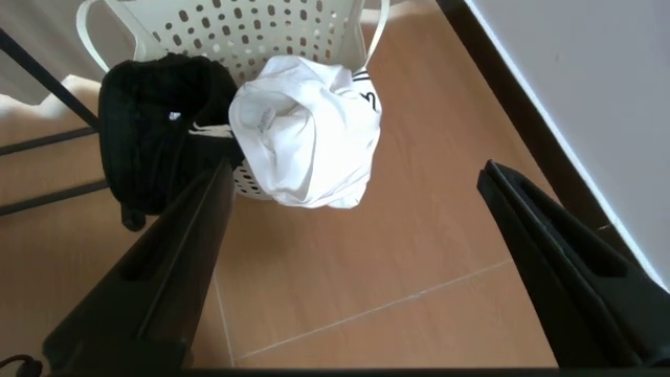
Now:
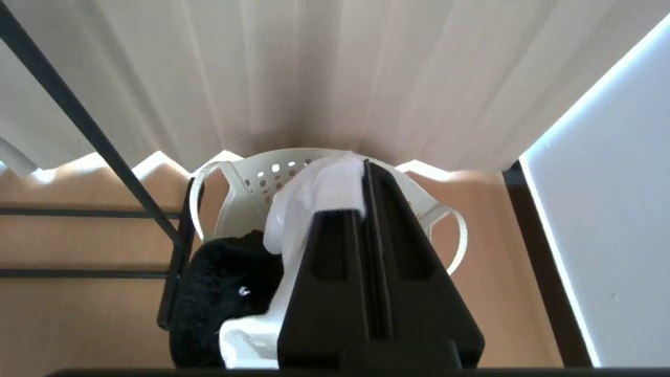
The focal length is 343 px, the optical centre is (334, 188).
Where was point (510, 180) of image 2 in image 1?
[446, 6]
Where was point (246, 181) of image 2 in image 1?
[154, 34]
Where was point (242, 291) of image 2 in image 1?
[172, 116]
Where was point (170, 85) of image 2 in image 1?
out of view
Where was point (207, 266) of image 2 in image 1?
[122, 95]
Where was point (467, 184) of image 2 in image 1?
[403, 20]
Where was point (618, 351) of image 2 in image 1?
[572, 110]
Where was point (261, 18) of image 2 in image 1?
out of view
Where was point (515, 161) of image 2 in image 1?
out of view
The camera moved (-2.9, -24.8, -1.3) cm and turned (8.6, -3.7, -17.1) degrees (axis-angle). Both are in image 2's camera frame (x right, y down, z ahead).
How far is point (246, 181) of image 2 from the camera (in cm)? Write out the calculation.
In image 1: (154, 34)
Lens distortion: small
Corrected for the turn = (154, 34) rotated by (-8.6, 3.7, 17.1) degrees = (232, 57)
Shift in y = 57 − 181 = -124 px
Pixels from centre = 57 − 188 = -131 px
Depth = (focal length × move down − pixels from centre × move ahead) ÷ shift = (343 × (-24.8) − (-131) × (-1.3)) ÷ (-124) = (-8506.4 − 170.3) ÷ (-124) = -8676.7 ÷ (-124) = 70.0 cm
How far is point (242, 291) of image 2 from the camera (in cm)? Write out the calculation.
In image 1: (172, 116)
Lens distortion: small
Corrected for the turn = (172, 116) rotated by (-8.6, 3.7, 17.1) degrees = (221, 130)
Shift in y = 130 − 291 = -161 px
Pixels from centre = 130 − 188 = -58 px
Depth = (focal length × move down − pixels from centre × move ahead) ÷ shift = (343 × (-24.8) − (-58) × (-1.3)) ÷ (-161) = (-8506.4 − 75.4) ÷ (-161) = -8581.8 ÷ (-161) = 53.3 cm
